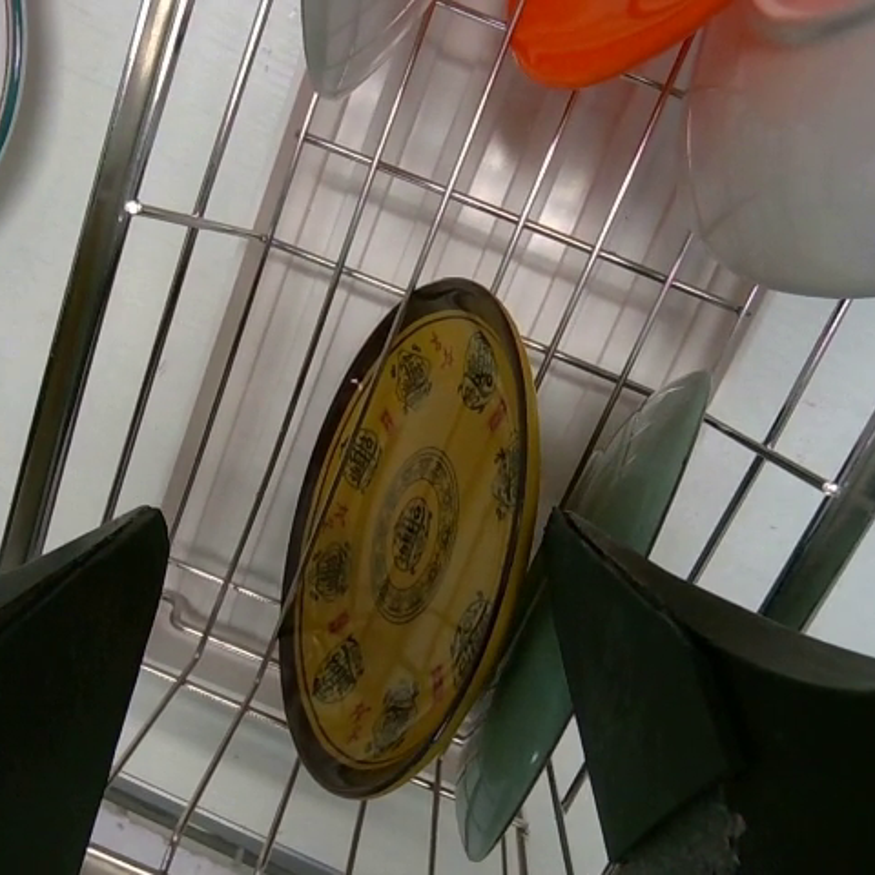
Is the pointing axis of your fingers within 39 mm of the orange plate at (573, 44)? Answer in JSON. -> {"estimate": false}
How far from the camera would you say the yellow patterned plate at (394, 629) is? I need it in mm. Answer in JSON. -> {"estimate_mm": 214}
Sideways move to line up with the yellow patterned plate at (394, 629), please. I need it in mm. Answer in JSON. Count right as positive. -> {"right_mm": 9}
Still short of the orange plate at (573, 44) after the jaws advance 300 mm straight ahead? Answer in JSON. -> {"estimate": false}
